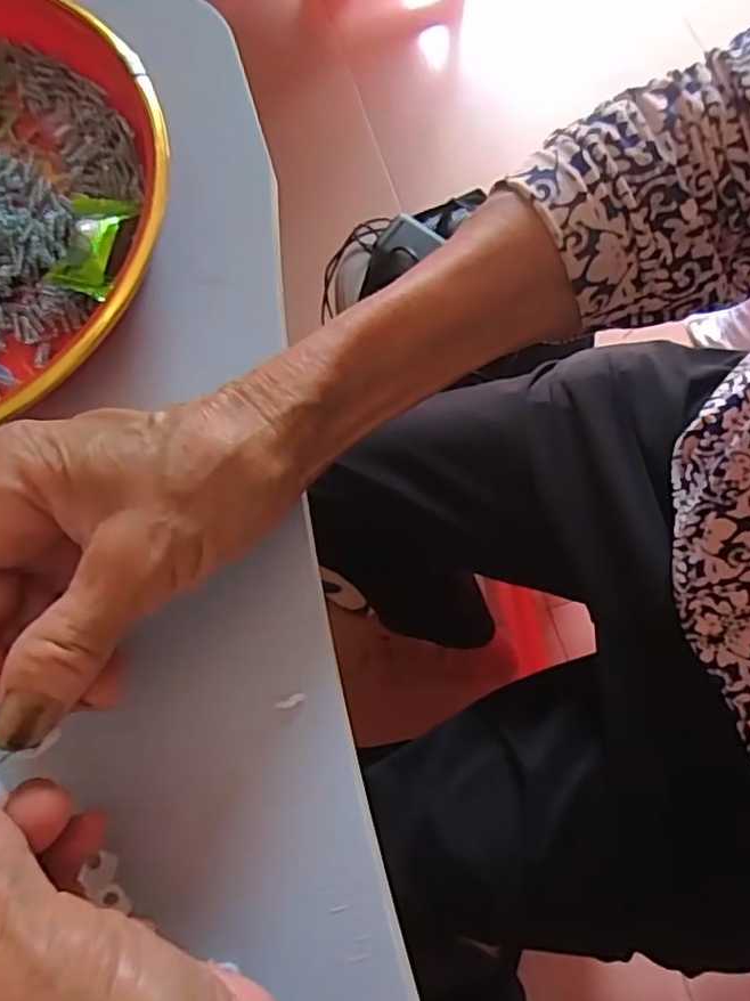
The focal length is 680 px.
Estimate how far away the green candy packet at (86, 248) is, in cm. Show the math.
Edges: (109, 199), (74, 292)
Real size ~ 3.9 cm
Size in the image = sqrt((109 - 74)**2 + (292 - 199)**2) = 99 px
Depth = focal length * real size / size in the image = 680 * 3.9 / 99 = 26.8 cm
